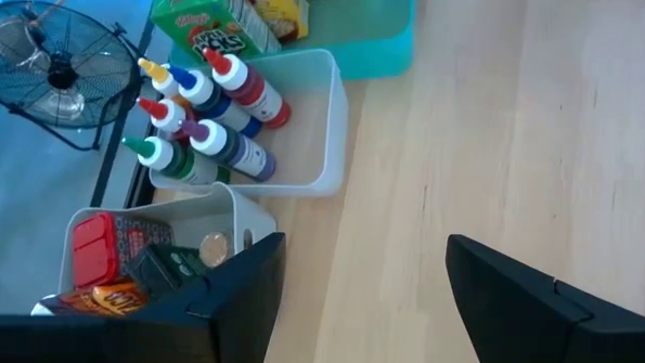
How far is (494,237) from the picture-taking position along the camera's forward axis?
283 mm

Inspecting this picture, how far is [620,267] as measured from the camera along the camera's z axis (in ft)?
0.81

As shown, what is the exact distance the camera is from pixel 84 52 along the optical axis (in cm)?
141.9

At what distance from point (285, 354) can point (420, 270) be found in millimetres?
146

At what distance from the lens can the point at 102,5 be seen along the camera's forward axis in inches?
80.88

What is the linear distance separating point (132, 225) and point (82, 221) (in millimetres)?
42

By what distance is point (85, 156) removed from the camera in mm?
1759

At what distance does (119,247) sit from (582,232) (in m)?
0.39

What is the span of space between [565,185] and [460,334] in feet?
0.48

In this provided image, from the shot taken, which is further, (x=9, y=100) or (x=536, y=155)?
(x=9, y=100)

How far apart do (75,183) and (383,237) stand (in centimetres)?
190.0

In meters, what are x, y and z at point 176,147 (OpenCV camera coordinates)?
(-0.134, -0.031, 0.325)

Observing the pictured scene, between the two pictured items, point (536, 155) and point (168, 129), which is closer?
point (536, 155)

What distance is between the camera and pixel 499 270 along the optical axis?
3.01 inches

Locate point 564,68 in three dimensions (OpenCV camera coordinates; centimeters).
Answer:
(21.0, -9.8, 29.7)

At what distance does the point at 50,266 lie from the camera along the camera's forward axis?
165.5cm

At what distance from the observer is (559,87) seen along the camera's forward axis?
11.60 inches

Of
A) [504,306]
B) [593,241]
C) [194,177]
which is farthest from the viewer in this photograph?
[194,177]

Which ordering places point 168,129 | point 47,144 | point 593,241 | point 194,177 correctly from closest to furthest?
point 593,241
point 168,129
point 194,177
point 47,144

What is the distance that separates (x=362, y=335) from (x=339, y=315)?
0.085 feet

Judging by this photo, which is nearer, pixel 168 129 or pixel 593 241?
pixel 593 241

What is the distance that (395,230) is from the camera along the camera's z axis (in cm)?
31.5

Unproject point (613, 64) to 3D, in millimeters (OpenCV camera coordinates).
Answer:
(243, -98, 284)
